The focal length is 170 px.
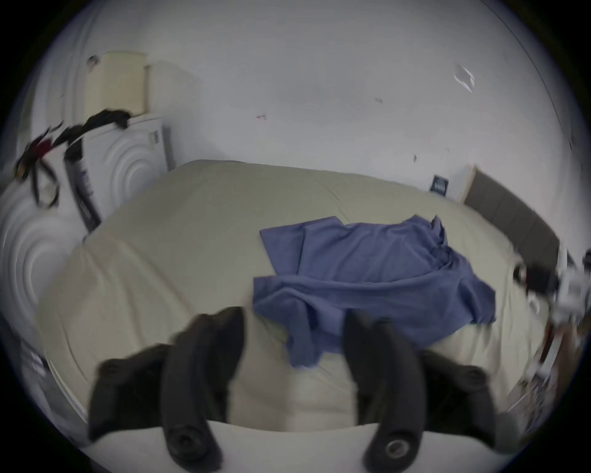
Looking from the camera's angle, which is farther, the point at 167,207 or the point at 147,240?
the point at 167,207

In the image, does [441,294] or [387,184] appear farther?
[387,184]

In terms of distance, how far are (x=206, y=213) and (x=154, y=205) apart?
22.4 cm

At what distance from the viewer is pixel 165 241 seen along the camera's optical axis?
1.086ft

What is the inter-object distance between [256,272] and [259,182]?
439mm

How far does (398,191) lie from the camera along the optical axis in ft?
2.58

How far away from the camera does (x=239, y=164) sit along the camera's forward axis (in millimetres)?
845

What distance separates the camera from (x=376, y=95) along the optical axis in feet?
2.28

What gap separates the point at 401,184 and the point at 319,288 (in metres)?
0.96

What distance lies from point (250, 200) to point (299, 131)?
610 millimetres

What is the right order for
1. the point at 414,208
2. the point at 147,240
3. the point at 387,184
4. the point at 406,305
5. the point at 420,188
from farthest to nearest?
the point at 420,188, the point at 387,184, the point at 414,208, the point at 147,240, the point at 406,305

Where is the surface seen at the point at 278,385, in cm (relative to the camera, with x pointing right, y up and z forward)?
(-2.2, -18.3, 16.3)

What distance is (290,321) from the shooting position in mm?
224

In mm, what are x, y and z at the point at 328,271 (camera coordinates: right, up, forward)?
(61, -64, 316)

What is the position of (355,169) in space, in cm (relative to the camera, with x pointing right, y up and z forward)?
(36.4, 41.2, 97.8)

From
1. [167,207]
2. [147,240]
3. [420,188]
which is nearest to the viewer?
[147,240]

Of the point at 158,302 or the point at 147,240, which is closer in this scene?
the point at 158,302

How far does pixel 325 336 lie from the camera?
0.23m

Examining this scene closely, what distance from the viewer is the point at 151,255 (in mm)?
292

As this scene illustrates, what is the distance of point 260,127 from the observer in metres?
0.84

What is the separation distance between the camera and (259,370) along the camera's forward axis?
0.579 ft

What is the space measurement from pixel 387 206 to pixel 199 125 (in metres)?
1.11

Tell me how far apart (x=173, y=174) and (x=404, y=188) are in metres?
1.23
